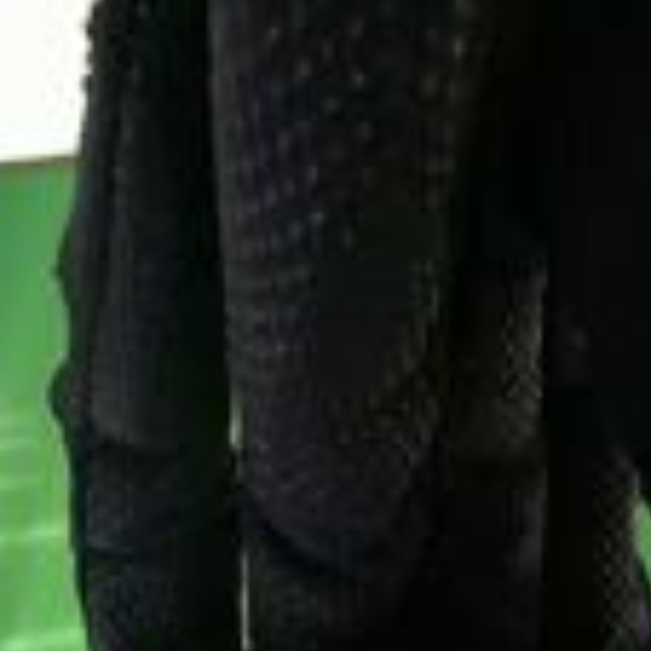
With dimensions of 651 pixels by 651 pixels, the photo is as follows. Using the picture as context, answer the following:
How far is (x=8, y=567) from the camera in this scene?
121.4 centimetres

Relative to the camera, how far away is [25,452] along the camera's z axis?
121.0cm

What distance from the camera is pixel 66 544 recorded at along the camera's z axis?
1.23m

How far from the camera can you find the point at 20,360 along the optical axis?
1.20 m

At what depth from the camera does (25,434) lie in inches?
47.61

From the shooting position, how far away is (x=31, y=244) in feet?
3.93
